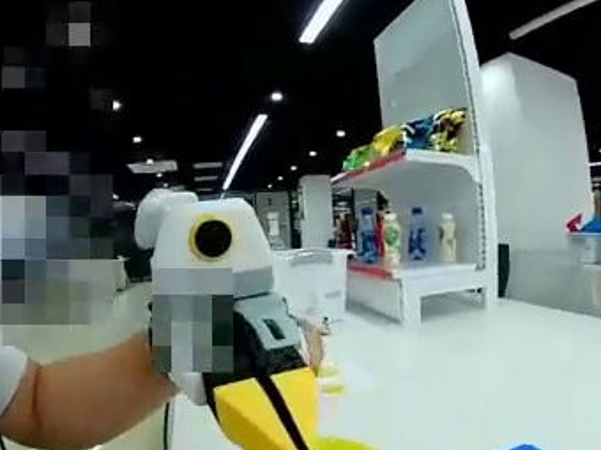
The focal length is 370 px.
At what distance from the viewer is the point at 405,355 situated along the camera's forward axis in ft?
2.625

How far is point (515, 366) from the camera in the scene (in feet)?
2.095

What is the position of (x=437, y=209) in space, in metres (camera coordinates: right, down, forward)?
(0.518, -0.070, 1.357)

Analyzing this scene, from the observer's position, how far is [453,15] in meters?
1.183

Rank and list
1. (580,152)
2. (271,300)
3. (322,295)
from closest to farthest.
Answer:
(271,300) < (322,295) < (580,152)

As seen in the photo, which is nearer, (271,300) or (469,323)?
(271,300)

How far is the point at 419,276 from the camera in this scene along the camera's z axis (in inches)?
42.42

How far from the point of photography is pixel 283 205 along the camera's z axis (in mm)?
5241

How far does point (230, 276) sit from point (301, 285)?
926 mm

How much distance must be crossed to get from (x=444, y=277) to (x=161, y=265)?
3.434 feet

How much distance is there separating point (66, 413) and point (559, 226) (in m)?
3.232

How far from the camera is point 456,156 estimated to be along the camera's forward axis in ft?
3.712

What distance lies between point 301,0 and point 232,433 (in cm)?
305.5

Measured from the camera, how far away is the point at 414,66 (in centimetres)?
150.0

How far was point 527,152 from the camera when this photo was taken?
245.0 centimetres

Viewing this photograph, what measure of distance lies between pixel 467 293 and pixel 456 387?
3.229 feet

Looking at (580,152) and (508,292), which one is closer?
(508,292)

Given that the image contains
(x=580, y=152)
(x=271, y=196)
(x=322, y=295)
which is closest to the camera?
(x=322, y=295)

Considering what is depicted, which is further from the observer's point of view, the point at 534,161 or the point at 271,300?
the point at 534,161

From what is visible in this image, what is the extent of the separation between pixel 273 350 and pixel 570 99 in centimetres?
380.0

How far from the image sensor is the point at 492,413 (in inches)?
18.47

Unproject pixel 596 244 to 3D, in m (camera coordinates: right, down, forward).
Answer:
(2.031, 0.054, 1.984)

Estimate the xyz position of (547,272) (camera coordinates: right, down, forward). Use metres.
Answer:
(1.367, 0.223, 1.739)
